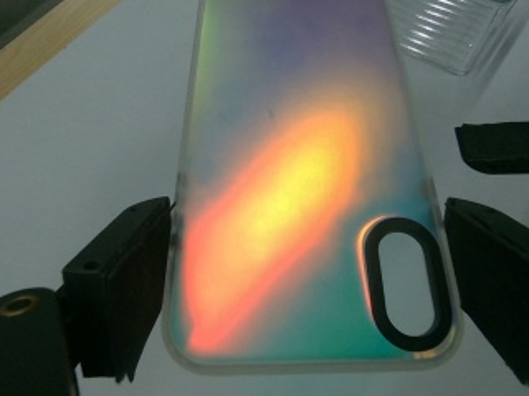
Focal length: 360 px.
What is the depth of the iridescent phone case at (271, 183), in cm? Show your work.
Physical size ≈ 6.3 cm
Endpoints: (179, 183), (428, 183)
Size in the image = 428 - 179 = 249 px
Distance = focal length × physical size / size in the image = 360 × 6.3 / 249 = 9.1 cm
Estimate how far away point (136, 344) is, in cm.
7.5
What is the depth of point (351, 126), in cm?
9.6
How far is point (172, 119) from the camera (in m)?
0.322
